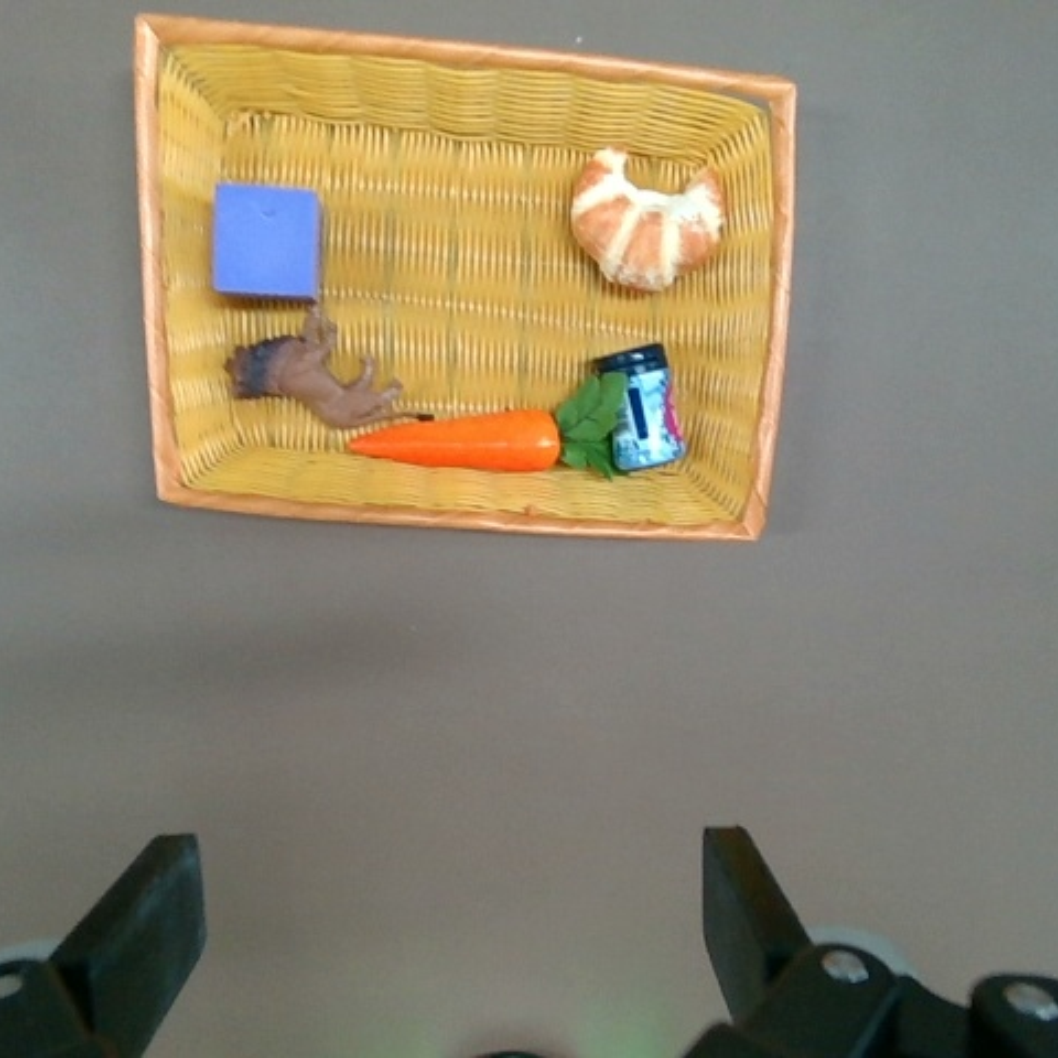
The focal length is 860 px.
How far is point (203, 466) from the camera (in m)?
0.55
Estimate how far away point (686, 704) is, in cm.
64.6
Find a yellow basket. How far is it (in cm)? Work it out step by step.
Position in the image: (441, 148)
Opposite edges: (144, 260), (788, 305)
Size in the image = √((788 - 144)² + (305 - 260)²) = 646 px
Real size ≈ 39.6 cm
Distance from the camera = focal length × real size / size in the image = 860 × 39.6 / 646 = 52.7 cm
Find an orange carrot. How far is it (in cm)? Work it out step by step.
Position in the image: (499, 439)
Opposite edges: (349, 440), (560, 440)
Size in the image = 560 - 349 = 211 px
Real size ≈ 14.4 cm
Distance from the camera = focal length × real size / size in the image = 860 × 14.4 / 211 = 58.7 cm
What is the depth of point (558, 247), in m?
0.58
